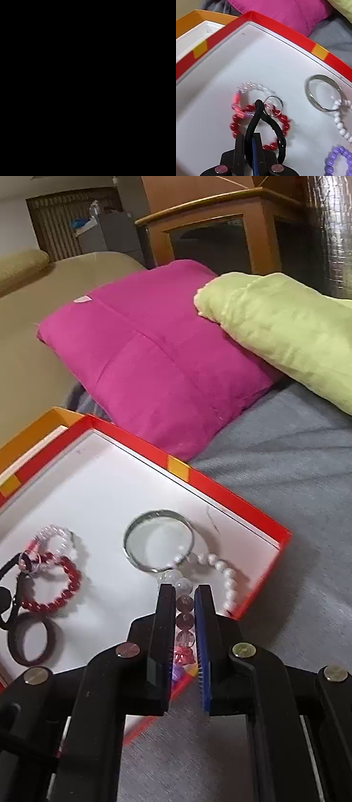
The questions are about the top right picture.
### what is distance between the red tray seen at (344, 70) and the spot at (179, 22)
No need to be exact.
36 centimeters

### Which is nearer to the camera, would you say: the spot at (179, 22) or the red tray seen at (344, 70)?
the red tray seen at (344, 70)

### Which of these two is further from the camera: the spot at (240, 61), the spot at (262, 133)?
the spot at (240, 61)

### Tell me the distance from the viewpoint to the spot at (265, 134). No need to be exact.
17 centimeters

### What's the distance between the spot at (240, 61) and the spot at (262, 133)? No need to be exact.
11 centimeters

